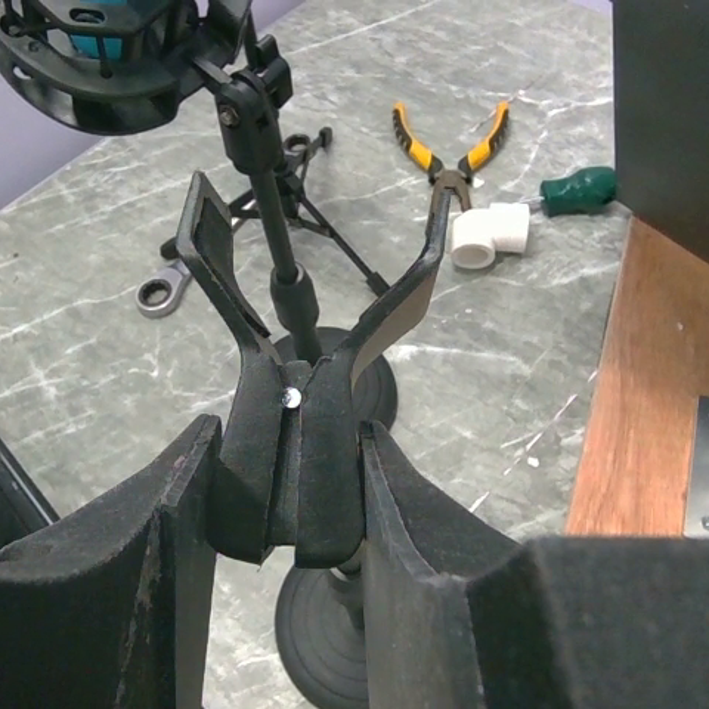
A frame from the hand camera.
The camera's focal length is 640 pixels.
To keep the screwdriver at [579, 192] in view, which half of the photo should you cover, the left or right?
(1) right
(2) left
=> (2) left
Stitching this image onto the left end of a panorama, would the screwdriver at [579, 192] sit nearer the stitch line than the far edge?
(1) no
(2) yes
=> (2) yes
